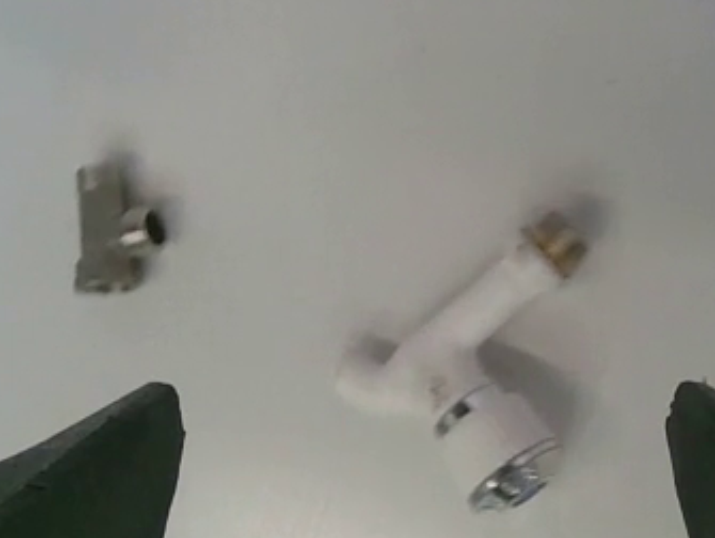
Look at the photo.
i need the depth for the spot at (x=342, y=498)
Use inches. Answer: Roughly 13.0 inches from the viewpoint.
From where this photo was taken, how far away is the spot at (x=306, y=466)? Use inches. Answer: 13.3 inches, roughly.
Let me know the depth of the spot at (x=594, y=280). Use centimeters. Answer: I'd estimate 30.1 centimeters.
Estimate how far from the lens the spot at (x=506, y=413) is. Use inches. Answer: 11.1 inches or so.
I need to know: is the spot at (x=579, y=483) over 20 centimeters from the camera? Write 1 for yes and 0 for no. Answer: 1
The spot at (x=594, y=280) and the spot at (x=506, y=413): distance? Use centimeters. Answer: I'd say 6.1 centimeters.
